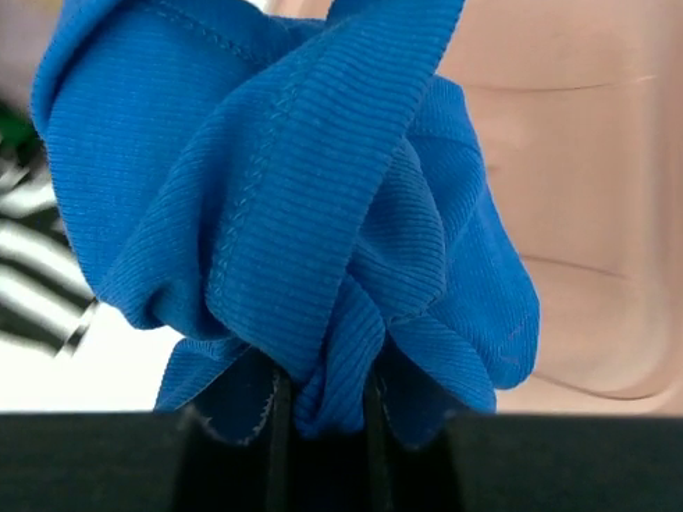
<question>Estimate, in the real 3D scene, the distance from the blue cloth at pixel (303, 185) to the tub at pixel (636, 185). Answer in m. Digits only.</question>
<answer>0.442</answer>
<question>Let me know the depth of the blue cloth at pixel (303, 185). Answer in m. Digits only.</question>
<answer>0.092</answer>
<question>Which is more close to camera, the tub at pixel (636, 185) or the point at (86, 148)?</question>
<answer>point at (86, 148)</answer>
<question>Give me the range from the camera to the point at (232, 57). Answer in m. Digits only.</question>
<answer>0.110</answer>
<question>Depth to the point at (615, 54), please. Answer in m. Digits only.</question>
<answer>0.463</answer>
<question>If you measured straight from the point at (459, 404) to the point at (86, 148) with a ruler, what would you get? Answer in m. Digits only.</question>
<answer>0.083</answer>
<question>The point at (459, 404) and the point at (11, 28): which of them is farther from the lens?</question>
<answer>point at (11, 28)</answer>
